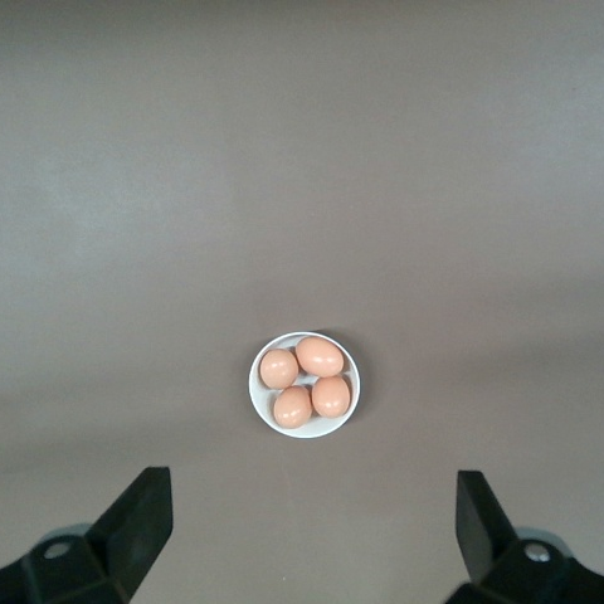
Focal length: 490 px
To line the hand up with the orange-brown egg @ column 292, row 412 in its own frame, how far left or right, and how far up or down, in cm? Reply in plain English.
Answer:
Move the gripper 4.6 cm to the left and 9.2 cm down.
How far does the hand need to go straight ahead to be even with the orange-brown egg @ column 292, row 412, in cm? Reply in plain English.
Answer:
Roughly 33.4 cm ahead of the tips.
